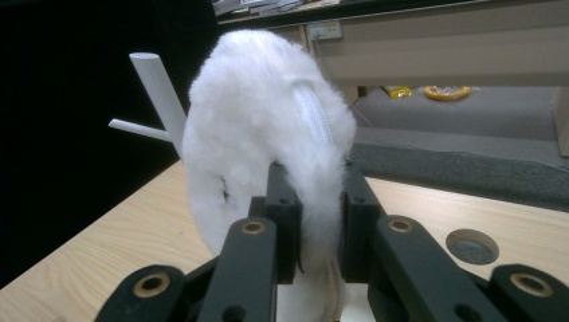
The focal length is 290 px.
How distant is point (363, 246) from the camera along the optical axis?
78mm

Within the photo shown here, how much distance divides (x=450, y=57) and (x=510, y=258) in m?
1.300

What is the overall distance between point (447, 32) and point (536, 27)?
30.3cm

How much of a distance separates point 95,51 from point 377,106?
1.732 meters

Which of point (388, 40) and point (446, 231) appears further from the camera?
point (388, 40)

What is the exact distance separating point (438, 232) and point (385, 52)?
132.9cm

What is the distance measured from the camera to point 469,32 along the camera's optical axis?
124.6 cm

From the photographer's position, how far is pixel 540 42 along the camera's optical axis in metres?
1.145

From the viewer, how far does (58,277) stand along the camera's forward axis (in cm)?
40.7

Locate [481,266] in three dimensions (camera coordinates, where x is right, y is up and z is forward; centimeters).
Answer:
(20.3, -10.8, 29.7)

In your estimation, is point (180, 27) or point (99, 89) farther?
point (180, 27)

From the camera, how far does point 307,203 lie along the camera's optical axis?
0.082m

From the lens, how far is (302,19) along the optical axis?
1492mm

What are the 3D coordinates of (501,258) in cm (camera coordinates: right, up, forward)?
(22.6, -10.2, 30.1)

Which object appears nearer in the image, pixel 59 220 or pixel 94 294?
pixel 94 294

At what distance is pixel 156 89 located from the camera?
0.230 metres

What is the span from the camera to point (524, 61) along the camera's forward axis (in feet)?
3.950
